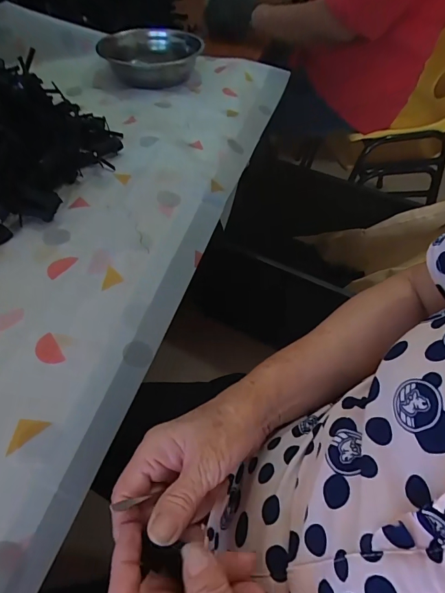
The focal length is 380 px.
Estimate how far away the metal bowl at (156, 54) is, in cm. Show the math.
Edges: (95, 47), (203, 50)
Physical size ≈ 21.8 cm
Size in the image = √((203 - 95)² + (50 - 47)²) = 108 px
Depth = focal length · physical size / size in the image = 380 · 21.8 / 108 = 76.7 cm
